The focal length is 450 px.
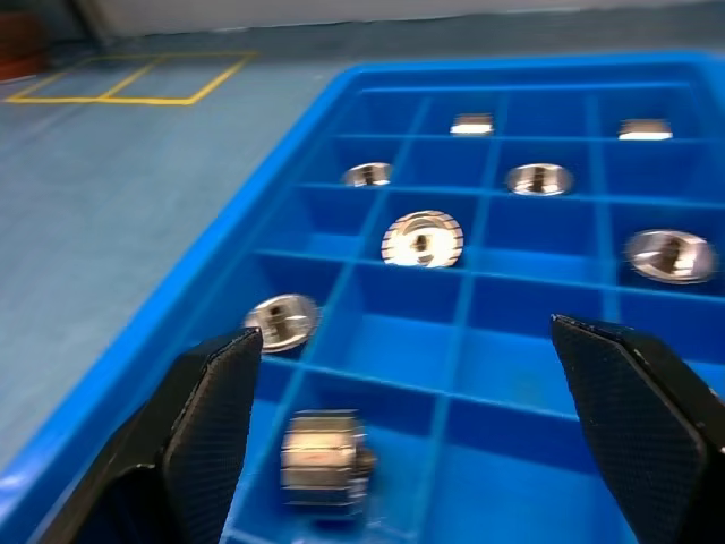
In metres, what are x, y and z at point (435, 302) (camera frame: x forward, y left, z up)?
(0.191, -0.032, -0.012)

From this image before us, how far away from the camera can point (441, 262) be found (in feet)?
0.642

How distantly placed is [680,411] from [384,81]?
0.886ft

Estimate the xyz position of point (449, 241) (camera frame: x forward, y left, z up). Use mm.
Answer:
(200, -39, 15)

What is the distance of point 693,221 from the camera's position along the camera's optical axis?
179 mm

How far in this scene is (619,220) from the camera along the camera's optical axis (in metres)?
0.191

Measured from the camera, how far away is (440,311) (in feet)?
0.633

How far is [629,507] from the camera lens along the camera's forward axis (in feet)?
0.244

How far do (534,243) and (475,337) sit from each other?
0.195 ft

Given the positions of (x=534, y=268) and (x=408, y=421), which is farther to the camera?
(x=534, y=268)

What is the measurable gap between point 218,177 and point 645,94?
28.4 cm

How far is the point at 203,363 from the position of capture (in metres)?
0.076

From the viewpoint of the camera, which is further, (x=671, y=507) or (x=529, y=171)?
(x=529, y=171)

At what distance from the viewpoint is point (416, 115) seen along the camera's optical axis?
28.6cm

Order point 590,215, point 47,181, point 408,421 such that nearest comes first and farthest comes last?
point 408,421
point 590,215
point 47,181

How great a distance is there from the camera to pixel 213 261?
18.1 cm

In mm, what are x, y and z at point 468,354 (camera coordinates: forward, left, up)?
(184, -44, -33)

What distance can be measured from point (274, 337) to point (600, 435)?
13.0 centimetres

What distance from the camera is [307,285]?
0.667ft

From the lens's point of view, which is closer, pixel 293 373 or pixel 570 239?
pixel 293 373

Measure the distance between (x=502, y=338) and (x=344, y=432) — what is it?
83 millimetres

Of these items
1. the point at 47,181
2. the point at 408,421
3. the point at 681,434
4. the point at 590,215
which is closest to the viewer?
the point at 681,434

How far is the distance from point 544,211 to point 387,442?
123 mm
